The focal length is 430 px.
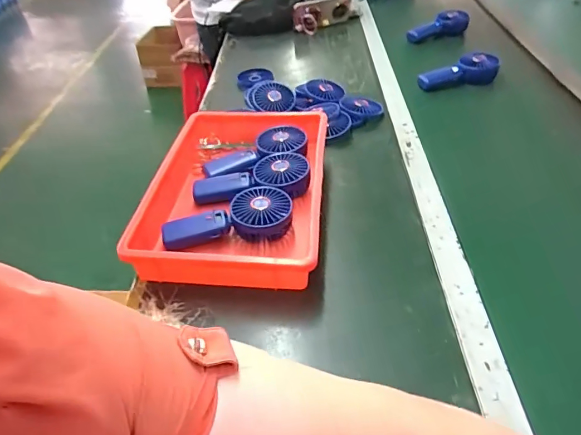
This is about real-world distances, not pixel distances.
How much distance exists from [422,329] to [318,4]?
108.4 centimetres

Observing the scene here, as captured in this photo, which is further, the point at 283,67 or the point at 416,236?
the point at 283,67

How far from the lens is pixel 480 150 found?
1.11 meters

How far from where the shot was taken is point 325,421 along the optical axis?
242 mm

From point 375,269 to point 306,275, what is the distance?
0.11 m

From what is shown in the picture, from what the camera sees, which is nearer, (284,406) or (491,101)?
(284,406)

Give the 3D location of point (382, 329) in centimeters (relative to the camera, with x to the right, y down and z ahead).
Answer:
(11.1, 13.5, 52.5)

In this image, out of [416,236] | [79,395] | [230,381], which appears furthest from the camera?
[416,236]

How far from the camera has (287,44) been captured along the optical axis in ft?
4.10

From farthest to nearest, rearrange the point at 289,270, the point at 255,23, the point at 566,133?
1. the point at 255,23
2. the point at 566,133
3. the point at 289,270

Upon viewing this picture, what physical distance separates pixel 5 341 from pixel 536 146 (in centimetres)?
113.8

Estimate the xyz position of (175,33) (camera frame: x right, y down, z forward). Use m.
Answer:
(-0.667, -1.070, 2.507)

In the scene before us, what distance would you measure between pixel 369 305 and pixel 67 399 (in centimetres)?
43.0

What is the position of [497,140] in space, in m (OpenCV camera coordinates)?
(0.506, -0.189, 1.077)

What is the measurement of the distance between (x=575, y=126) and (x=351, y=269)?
0.73 metres

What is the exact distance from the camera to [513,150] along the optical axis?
3.556 feet

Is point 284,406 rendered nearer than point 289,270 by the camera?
Yes

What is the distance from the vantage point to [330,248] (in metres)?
0.61

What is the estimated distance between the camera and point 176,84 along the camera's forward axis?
108.73 inches

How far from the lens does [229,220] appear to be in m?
0.62

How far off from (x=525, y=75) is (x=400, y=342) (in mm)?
797

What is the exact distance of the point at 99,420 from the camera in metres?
0.17

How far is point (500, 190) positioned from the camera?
3.700 feet
